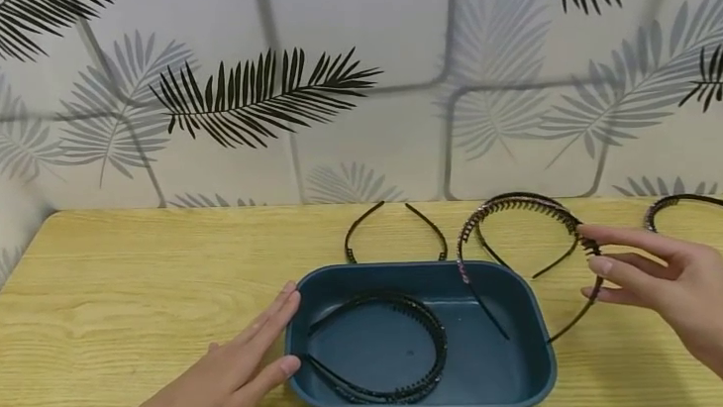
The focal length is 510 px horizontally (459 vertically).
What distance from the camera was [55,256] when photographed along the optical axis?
66.9 centimetres

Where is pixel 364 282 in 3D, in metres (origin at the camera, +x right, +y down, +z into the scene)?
(0.003, 0.098, 0.593)

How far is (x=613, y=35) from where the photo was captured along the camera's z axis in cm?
53.7

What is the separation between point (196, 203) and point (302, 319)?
0.270 metres

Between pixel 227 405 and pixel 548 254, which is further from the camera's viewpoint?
pixel 548 254

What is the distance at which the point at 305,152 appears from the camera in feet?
2.156

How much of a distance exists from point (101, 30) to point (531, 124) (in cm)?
50.1

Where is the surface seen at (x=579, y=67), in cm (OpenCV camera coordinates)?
(23.5, -16.4, 56.5)

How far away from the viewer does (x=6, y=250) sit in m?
0.643

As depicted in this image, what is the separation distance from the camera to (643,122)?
626mm

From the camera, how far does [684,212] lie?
67.2cm

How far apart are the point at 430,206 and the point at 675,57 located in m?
0.330

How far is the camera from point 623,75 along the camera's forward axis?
57.0 cm

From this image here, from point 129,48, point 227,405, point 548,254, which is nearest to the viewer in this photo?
point 227,405

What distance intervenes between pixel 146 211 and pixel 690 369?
0.671 m

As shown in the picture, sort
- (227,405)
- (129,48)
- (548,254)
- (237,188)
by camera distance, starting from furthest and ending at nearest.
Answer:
1. (237,188)
2. (548,254)
3. (129,48)
4. (227,405)

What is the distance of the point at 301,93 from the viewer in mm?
590

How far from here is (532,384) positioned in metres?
0.526

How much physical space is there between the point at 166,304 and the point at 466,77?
1.491 ft

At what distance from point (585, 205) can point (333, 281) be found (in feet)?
1.181

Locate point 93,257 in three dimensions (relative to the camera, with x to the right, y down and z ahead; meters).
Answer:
(-0.354, 0.079, 0.659)

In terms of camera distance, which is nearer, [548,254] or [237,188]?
[548,254]
